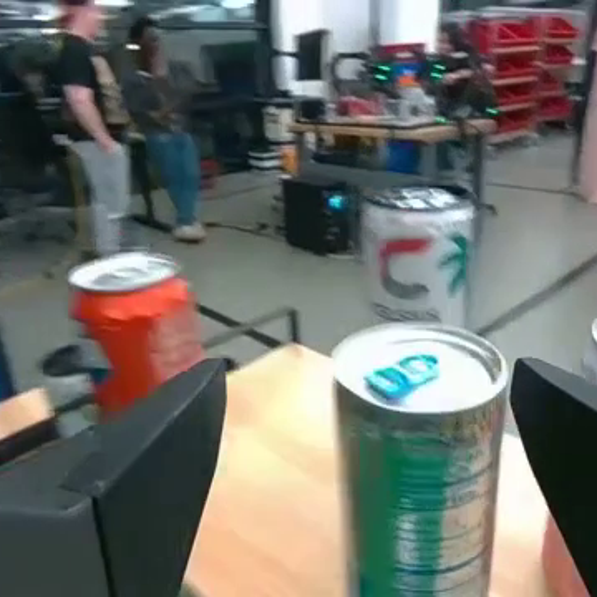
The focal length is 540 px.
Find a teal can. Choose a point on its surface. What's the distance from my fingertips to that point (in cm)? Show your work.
Where the fingertips would meet: pixel (382, 384), depth ~ 10.9 cm
Teal can: pixel (420, 451), depth ~ 14.9 cm
Forward = object depth - fingertip depth = 14.9 - 10.9 = 4.0 cm
Right of the fingertips ~ 1.4 cm
Down from the fingertips ~ 2.6 cm
Straight-line distance = sqrt(forward**2 + right**2 + down**2) = sqrt(4.0**2 + 1.4**2 + 2.6**2) = 5.0 cm
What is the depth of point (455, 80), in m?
3.336
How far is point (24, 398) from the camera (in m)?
0.679
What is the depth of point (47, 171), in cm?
389.3
